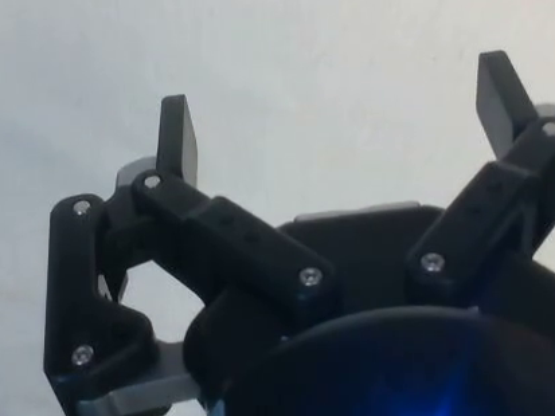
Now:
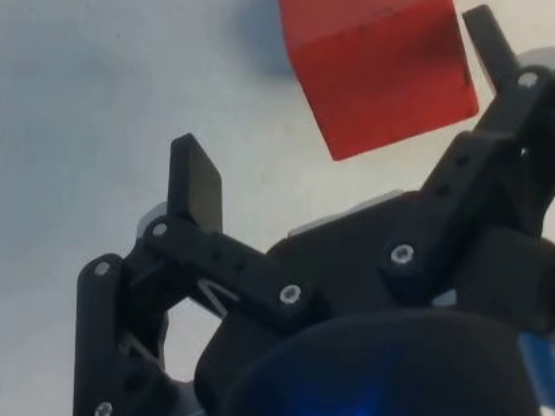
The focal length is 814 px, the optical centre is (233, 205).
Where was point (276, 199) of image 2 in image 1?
out of view
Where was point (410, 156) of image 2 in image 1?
out of view
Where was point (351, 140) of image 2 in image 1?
out of view
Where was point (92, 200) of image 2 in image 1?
out of view
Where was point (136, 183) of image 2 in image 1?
out of view
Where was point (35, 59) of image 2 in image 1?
out of view
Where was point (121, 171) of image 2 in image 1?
out of view
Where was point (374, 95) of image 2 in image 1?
out of view
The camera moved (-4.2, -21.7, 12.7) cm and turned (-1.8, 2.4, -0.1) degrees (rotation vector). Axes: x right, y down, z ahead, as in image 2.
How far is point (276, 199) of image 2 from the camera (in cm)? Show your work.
In image 1: out of view, so can't triangulate
Depth ≈ 35.2 cm
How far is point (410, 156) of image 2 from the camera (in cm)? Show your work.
In image 1: out of view, so can't triangulate
Depth ≈ 33.7 cm
